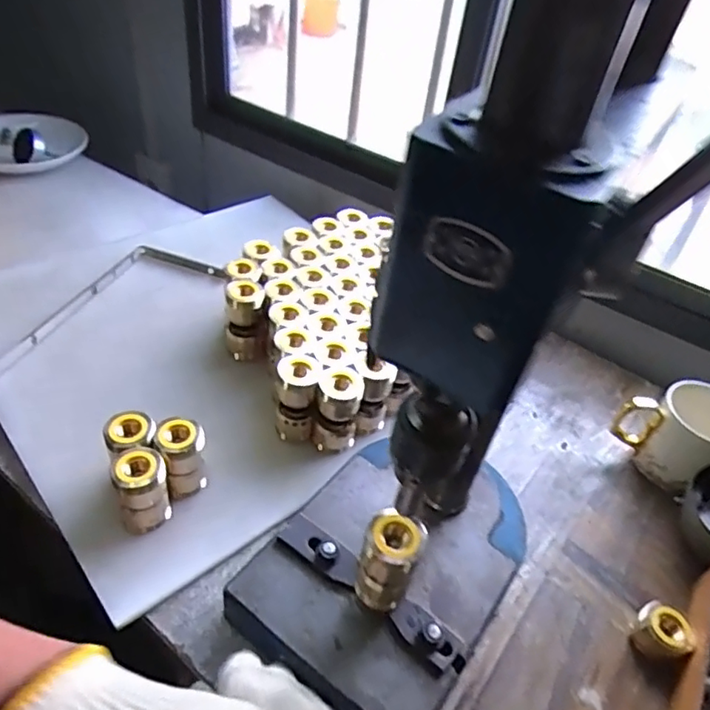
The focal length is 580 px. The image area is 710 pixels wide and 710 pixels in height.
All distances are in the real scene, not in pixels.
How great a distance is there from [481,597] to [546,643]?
8.8 centimetres

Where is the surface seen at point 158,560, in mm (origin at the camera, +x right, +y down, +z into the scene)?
(-170, 177, 501)

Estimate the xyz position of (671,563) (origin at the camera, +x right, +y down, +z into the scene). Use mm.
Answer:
(301, 198, 551)

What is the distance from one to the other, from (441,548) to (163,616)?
0.770ft

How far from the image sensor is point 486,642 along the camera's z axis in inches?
19.23

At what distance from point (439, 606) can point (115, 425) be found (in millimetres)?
306

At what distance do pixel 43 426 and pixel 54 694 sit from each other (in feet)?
1.306

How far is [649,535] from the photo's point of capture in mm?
573

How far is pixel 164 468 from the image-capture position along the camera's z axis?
1.596 feet

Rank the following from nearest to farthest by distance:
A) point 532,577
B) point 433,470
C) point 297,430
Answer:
1. point 433,470
2. point 532,577
3. point 297,430

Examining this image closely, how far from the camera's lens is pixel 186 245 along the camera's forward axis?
2.826 ft

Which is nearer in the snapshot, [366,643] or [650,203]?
[650,203]

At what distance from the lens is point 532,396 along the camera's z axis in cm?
70.0

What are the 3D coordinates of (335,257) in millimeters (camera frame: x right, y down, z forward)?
(-24, -120, 708)

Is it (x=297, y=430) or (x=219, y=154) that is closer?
(x=297, y=430)

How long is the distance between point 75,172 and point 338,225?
0.475 meters

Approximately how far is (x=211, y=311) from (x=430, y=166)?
1.829ft

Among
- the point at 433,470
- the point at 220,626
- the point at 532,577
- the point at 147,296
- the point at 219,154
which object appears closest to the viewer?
the point at 433,470

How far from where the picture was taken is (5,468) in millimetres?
547

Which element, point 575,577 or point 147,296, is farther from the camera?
point 147,296

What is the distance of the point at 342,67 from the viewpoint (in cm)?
92.8

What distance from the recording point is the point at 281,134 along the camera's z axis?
91.8 cm

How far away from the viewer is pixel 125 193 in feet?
2.947
